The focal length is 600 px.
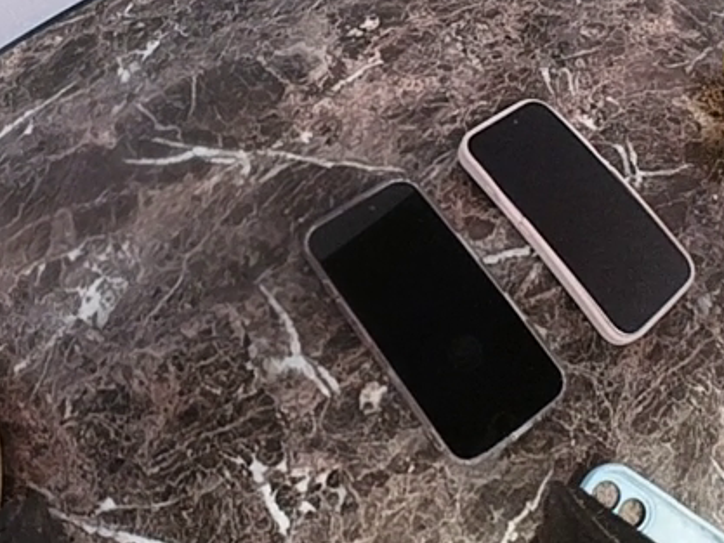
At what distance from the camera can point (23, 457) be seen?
10.62 inches

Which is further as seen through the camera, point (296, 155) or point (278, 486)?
point (296, 155)

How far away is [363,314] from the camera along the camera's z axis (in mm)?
297

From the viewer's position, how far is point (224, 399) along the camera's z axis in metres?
0.289

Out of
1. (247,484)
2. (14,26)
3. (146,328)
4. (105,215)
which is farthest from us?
(14,26)

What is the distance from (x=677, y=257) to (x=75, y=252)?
34.9cm

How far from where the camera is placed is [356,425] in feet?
0.938

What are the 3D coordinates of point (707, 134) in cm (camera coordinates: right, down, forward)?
(24.5, -8.9, 36.4)

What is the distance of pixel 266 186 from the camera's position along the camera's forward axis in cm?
33.9

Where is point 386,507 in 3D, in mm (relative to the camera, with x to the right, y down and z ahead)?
(14, 112, 270)

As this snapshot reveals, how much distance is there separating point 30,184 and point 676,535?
0.429 metres

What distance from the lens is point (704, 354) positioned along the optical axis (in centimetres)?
30.2

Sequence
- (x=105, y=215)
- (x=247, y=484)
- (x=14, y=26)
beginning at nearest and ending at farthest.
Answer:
(x=247, y=484) → (x=105, y=215) → (x=14, y=26)

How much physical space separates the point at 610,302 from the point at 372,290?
0.128 metres

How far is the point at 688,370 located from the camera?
0.298m

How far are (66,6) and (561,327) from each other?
44.9 centimetres

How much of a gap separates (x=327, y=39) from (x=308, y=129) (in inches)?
3.16

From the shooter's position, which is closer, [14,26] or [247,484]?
[247,484]

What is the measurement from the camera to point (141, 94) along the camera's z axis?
1.203ft

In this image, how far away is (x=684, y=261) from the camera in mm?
312

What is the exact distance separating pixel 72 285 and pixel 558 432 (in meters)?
0.274

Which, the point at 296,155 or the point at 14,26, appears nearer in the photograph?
the point at 296,155

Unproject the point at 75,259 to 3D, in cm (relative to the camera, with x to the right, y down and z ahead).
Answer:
(-16.5, -0.5, 31.7)
